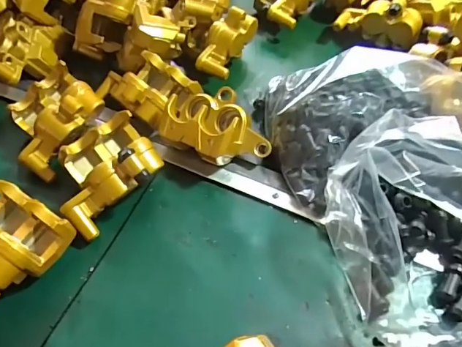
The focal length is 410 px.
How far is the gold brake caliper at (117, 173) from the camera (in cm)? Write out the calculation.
Endpoints: (66, 218), (147, 137)
True span ≈ 10.0 cm
Span in pixels = √((147 - 66)² + (218 - 137)²) = 115 px
Depth = focal length · true span / span in pixels = 410 · 10.0 / 115 = 35.7 cm
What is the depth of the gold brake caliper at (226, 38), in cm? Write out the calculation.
Endpoints: (245, 11), (205, 72)
True span ≈ 8.2 cm
Span in pixels = √((245 - 205)² + (72 - 11)²) = 73 px
Depth = focal length · true span / span in pixels = 410 · 8.2 / 73 = 46.1 cm
